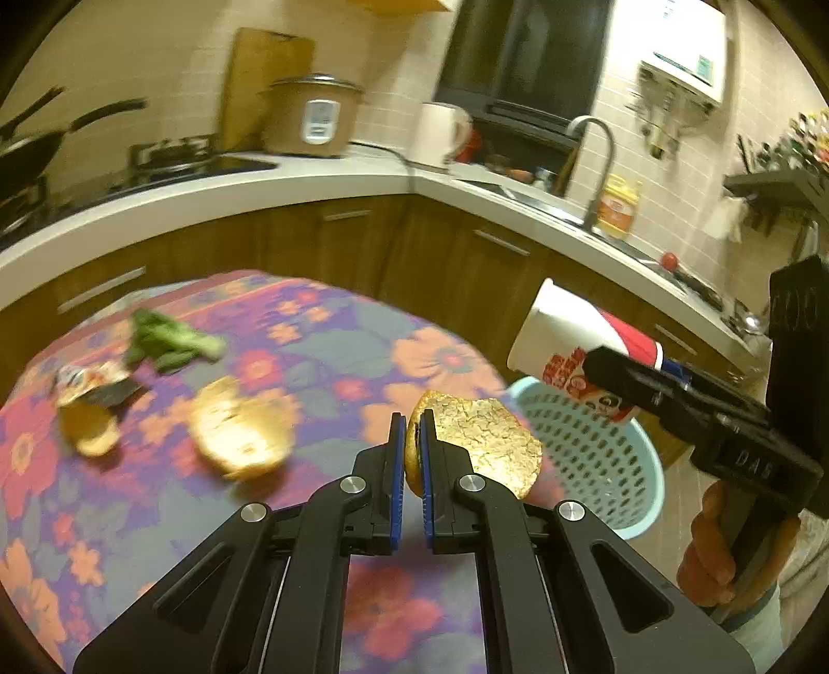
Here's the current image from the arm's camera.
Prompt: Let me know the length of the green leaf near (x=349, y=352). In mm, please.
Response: Around 96 mm, longest side.

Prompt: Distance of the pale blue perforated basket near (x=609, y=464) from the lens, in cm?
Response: Its depth is about 42.2 cm.

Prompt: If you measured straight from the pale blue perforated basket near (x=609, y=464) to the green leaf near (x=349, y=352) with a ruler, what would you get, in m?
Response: Approximately 0.439 m.

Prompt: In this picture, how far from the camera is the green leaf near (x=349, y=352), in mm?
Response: Approximately 304 mm.

